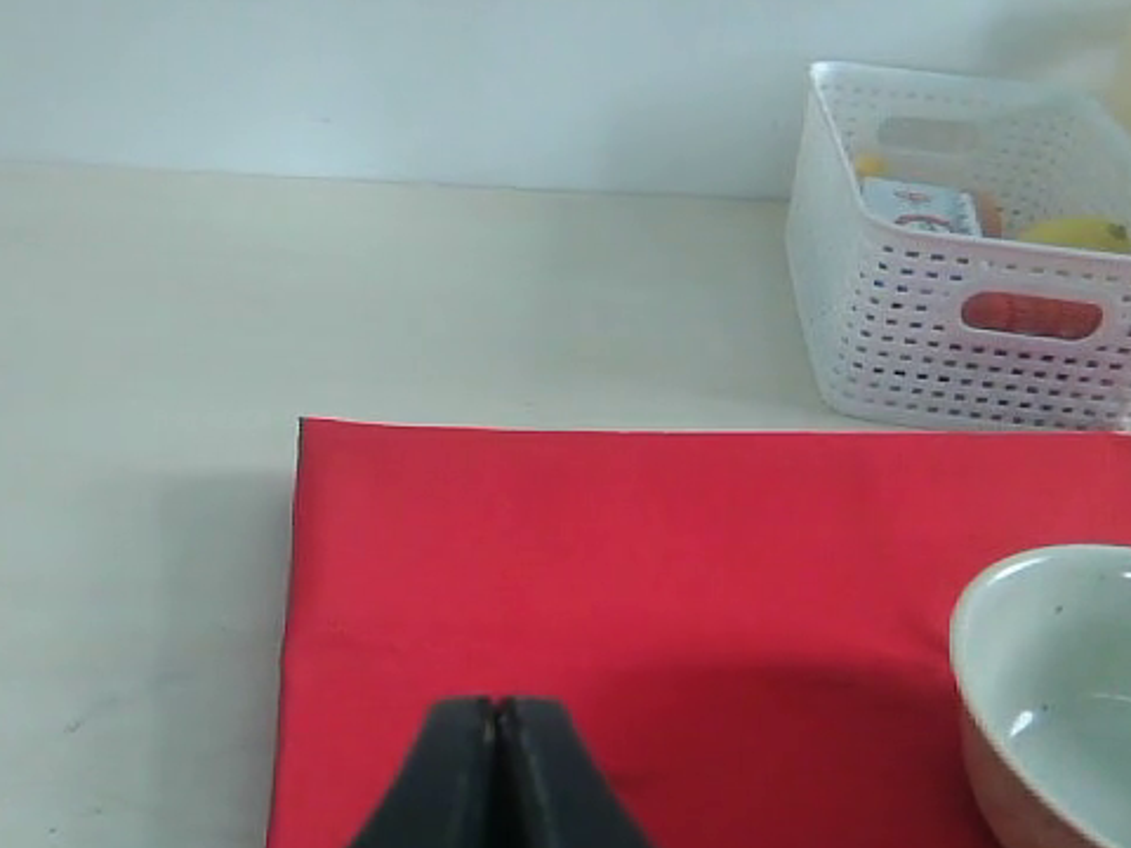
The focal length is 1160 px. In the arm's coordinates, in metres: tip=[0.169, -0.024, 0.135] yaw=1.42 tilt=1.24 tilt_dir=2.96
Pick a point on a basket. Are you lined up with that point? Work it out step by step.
Basket: pixel (969, 314)
Spot straight below the gripper: below the image
Error right in the image ≈ 0.195 m
Error up in the image ≈ 0.320 m
Image right, in the arm's axes = (cos(yaw), sin(yaw)) = (cos(1.42), sin(1.42)) = (0.150, 0.989)
Image up, in the arm's axes = (-sin(yaw), cos(yaw)) = (-0.989, 0.150)
Move = error right · image right + error up · image up = 0.195 · (0.150, 0.989) + 0.320 · (-0.989, 0.150) = (-0.287, 0.241) m
New position = tip + move = (0.169, -0.024) + (-0.287, 0.241) = (-0.118, 0.217) m
Distance to move = √((-0.287)² + 0.241²) = 0.375 m
Lined up (within 0.02 m)? 0.375 ≥ 0.02, so no
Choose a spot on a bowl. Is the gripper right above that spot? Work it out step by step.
Bowl: pixel (1122, 740)
Spot straight below the gripper: below the image
Error right in the image ≈ 0.195 m
Error up in the image ≈ 0.142 m
Image right, in the arm's axes = (cos(yaw), sin(yaw)) = (cos(1.42), sin(1.42)) = (0.150, 0.989)
Image up, in the arm's axes = (-sin(yaw), cos(yaw)) = (-0.989, 0.150)
Move = error right · image right + error up · image up = 0.195 · (0.150, 0.989) + 0.142 · (-0.989, 0.150) = (-0.111, 0.214) m
New position = tip + move = (0.169, -0.024) + (-0.111, 0.214) = (0.058, 0.190) m
Distance to move = √((-0.111)² + 0.214²) = 0.241 m
Lined up (within 0.02 m)? 0.241 ≥ 0.02, so no
